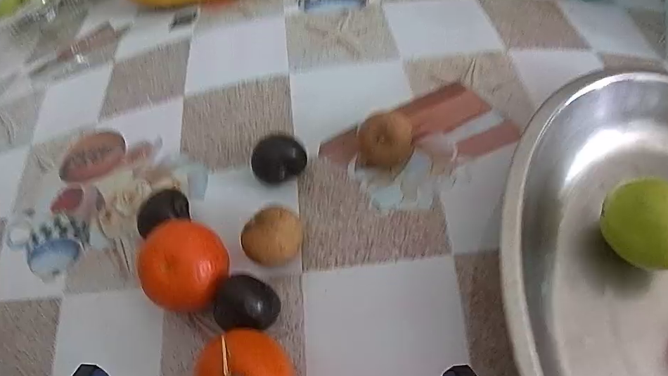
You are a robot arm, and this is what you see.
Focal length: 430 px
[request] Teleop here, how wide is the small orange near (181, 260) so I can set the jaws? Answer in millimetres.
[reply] 36 mm
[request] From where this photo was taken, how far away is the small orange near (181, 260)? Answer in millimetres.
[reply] 170 mm
